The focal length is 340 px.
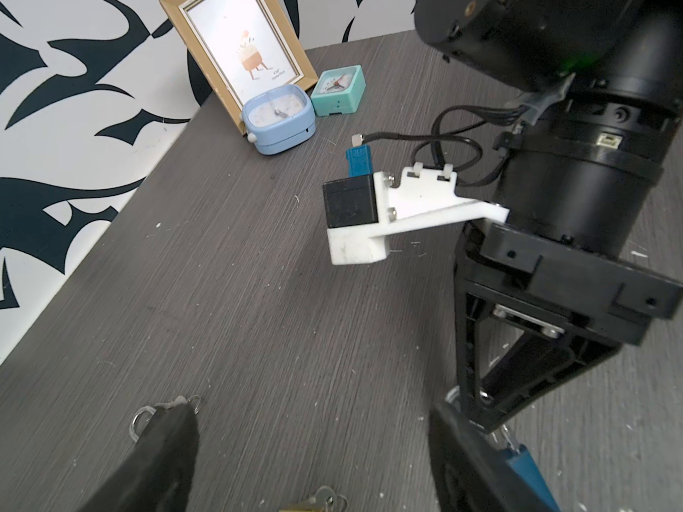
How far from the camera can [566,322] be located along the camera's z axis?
0.151m

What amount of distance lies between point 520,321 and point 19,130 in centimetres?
60.2

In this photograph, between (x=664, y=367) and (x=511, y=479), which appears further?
(x=664, y=367)

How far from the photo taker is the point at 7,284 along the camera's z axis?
0.419 metres

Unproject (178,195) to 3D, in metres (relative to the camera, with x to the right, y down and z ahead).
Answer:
(-0.243, -0.085, 0.471)

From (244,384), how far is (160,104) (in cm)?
53.2

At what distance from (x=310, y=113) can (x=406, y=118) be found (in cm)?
12.2

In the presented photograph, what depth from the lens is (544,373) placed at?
17.1cm

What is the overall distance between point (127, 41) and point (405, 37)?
0.459m

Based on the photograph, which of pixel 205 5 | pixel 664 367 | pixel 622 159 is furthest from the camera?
pixel 205 5

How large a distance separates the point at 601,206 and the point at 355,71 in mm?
375

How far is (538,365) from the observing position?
7.01 inches

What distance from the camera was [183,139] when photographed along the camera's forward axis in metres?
0.559

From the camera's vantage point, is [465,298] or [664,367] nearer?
[465,298]

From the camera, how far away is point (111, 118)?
0.506 meters

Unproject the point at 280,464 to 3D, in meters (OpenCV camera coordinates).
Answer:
(-0.045, 0.140, 0.249)

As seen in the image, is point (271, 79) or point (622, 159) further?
point (271, 79)

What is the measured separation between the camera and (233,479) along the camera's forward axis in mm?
252

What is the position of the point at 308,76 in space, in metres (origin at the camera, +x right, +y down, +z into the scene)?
(-0.052, -0.258, 0.492)

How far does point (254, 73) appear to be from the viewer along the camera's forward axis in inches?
18.71

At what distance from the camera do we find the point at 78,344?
37.1 centimetres

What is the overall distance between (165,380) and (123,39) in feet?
1.731

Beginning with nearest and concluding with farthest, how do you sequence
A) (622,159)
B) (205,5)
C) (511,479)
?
1. (511,479)
2. (622,159)
3. (205,5)
